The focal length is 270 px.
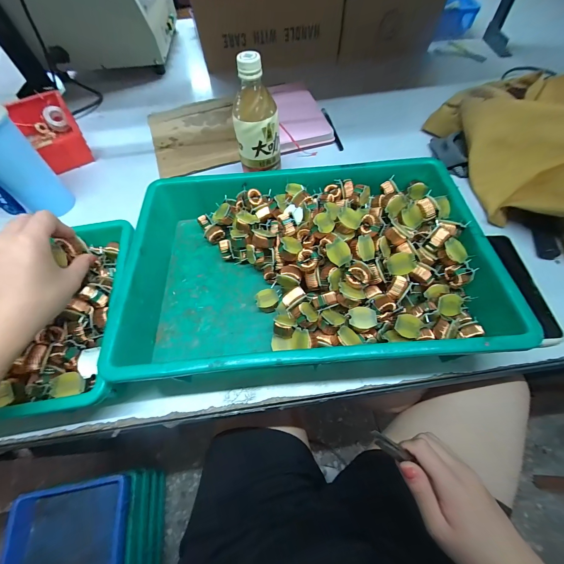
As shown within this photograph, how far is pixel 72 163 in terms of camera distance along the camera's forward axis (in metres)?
0.529

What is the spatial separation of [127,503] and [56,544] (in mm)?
185

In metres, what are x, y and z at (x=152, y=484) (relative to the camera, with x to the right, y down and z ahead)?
(-0.383, 0.600, 0.789)

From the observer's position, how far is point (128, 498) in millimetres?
667

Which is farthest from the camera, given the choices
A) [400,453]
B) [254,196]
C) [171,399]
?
[254,196]

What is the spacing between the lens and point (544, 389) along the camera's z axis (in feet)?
2.854

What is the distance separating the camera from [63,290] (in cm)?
26.1

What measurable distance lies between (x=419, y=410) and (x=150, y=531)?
823 millimetres

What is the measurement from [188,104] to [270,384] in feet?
2.307

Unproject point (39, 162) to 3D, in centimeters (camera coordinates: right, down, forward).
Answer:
(-39.0, -19.3, 42.9)

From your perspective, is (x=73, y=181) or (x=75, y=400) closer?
(x=75, y=400)

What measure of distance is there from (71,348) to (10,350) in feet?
0.228

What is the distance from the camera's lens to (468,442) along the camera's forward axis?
0.382 metres

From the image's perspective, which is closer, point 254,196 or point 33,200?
point 254,196

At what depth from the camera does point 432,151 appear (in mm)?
516

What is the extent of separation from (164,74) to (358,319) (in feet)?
2.872

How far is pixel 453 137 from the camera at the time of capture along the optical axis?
1.609ft

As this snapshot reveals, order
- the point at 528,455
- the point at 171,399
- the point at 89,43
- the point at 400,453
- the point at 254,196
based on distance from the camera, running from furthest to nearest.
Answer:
1. the point at 528,455
2. the point at 89,43
3. the point at 254,196
4. the point at 171,399
5. the point at 400,453

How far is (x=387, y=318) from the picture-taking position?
32.0cm

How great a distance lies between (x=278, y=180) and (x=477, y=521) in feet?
1.440

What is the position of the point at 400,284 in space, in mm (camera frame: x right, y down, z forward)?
(134, 3, 302)

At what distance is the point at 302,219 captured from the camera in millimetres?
360

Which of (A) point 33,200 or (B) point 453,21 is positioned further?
(B) point 453,21
